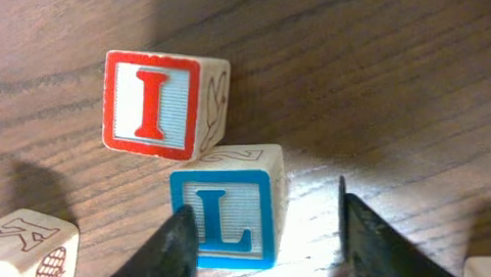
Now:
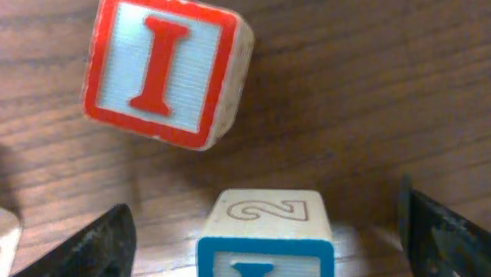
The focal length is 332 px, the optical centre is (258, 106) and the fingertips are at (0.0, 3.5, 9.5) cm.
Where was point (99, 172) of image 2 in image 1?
[129, 185]
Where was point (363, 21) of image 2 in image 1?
[315, 39]
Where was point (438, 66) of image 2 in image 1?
[384, 67]
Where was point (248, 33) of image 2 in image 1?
[218, 66]
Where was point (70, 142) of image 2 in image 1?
[105, 164]
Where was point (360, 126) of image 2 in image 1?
[325, 124]
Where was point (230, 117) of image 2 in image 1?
[216, 130]
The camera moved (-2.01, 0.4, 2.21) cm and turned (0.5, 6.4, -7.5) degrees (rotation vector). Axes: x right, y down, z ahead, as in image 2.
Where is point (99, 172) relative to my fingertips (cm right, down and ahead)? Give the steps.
In image 1: (129, 185)
Lens distortion: small
With the camera's turn undone = (129, 185) rotated by (-0.5, -6.4, 7.5) degrees = (74, 171)
Shift in x = 74 − 99 = -25 px
Pixels from centre = 74 − 258 = -184 px
Depth = (focal length × move right − pixels from centre × move ahead) / shift = (332 × (-2.01) − (-184) × 2.21) / (-25) = (-667.32 − (-406.64)) / (-25) = -260.68 / (-25) = 10.4 cm
Right of the camera = (x − centre x) × depth / focal length = (99 − 258) × 10.4 / 332 = -5.0 cm
Down from the camera = (y − centre y) × depth / focal length = (172 − 106) × 10.4 / 332 = 2.1 cm
From the fingertips = (right, down, depth) − fingertips = (-5.0, 2.1, 10.4) − (0.0, 3.5, 9.5) = (-5.0, -1.4, 0.9) cm
Is that point where the fingertips would close? maybe
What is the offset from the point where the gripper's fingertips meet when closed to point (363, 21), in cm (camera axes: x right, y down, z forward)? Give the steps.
In image 1: (315, 39)
Lens distortion: small
With the camera's turn undone = (315, 39) rotated by (-0.5, -6.4, 7.5) degrees = (285, 48)
Shift in x = 285 − 363 = -78 px
Pixels from centre = 285 − 258 = 27 px
Depth = (focal length × move right − pixels from centre × move ahead) / shift = (332 × (-2.01) − 27 × 2.21) / (-78) = (-667.32 − 59.67) / (-78) = -726.99 / (-78) = 9.3 cm
Right of the camera = (x − centre x) × depth / focal length = (363 − 258) × 9.3 / 332 = 2.9 cm
Down from the camera = (y − centre y) × depth / focal length = (21 − 106) × 9.3 / 332 = -2.4 cm
From the fingertips = (right, down, depth) − fingertips = (2.9, -2.4, 9.3) − (0.0, 3.5, 9.5) = (2.9, -5.9, -0.2) cm
Is that point where the fingertips would close? no
